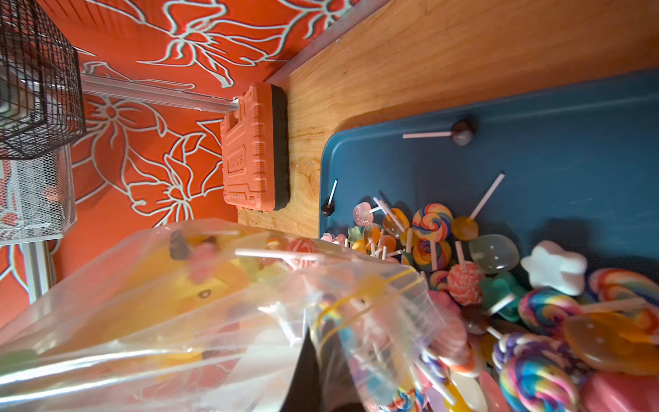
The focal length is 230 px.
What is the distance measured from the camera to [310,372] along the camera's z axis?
0.067m

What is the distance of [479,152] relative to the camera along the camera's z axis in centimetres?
14.5

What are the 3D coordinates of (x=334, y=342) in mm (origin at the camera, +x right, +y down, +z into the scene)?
(4, 46, 79)

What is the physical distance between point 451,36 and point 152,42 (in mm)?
448

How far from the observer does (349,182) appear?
25.3cm

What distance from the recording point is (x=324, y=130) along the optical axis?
0.977 ft

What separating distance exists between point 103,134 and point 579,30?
2.611 ft

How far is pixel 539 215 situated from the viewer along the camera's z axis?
0.123 m

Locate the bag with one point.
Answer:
[199,314]

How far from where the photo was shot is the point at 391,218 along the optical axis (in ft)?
0.641

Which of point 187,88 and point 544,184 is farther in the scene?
point 187,88

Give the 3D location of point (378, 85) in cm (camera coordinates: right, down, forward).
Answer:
(5.3, -10.2, 21.9)

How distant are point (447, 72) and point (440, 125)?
0.115 ft

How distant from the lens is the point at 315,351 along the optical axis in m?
0.075

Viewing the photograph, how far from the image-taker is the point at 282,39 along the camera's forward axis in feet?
1.152

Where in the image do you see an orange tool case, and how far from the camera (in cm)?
(250, 156), 37.9 cm

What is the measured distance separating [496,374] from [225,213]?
2.403 ft

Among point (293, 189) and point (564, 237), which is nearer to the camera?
point (564, 237)

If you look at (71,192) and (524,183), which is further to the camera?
(71,192)
